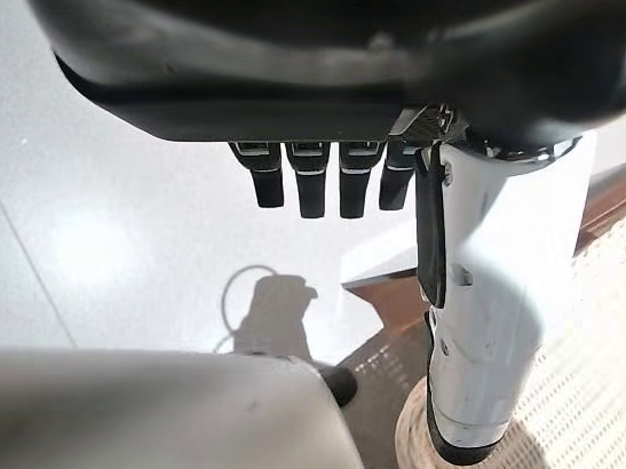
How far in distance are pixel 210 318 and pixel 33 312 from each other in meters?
0.242

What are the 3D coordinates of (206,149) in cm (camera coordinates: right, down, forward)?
(-18.5, -14.9, 66.6)

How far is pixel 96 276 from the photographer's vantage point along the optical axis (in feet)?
1.906

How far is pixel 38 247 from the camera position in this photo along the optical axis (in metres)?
0.581

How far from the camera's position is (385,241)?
0.663 meters

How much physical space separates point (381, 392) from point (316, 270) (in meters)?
0.224

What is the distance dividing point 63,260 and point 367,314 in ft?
1.564

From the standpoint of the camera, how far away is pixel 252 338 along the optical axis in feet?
1.924

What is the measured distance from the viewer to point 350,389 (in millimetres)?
582

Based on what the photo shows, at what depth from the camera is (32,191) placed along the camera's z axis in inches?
23.75

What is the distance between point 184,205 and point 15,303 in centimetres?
27.0

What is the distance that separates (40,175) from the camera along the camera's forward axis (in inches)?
24.09

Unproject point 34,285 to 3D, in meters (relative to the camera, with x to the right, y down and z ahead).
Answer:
(-0.403, 0.074, 0.566)

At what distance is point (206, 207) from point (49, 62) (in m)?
0.372

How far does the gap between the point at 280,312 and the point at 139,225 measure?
0.265m

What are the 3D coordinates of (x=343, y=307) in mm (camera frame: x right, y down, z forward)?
(52, 122, 620)

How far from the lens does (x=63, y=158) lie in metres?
0.625

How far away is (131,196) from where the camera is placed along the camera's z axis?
0.623 m
